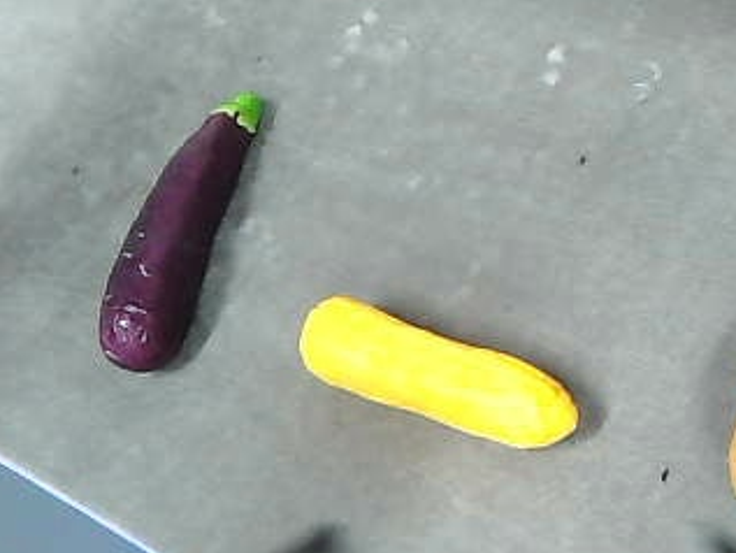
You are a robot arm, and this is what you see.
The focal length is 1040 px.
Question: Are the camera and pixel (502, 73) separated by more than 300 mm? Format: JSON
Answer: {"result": true}

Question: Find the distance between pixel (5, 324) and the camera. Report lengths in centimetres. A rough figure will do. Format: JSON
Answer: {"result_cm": 59}

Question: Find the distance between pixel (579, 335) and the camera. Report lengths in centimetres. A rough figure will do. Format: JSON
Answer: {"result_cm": 45}

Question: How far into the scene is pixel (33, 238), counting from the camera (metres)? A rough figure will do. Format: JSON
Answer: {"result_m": 0.61}

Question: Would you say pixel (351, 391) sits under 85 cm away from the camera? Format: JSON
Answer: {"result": true}

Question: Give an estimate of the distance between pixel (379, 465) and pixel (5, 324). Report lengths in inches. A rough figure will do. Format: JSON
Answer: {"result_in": 10}

